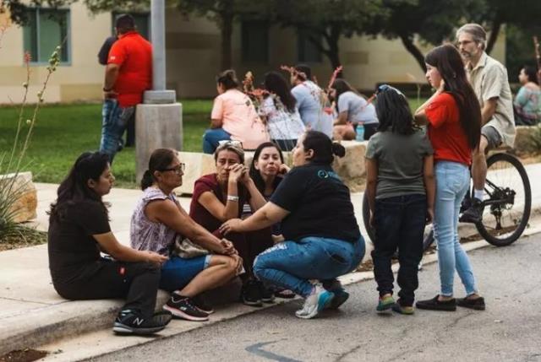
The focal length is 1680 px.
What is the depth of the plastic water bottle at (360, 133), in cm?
2288.8
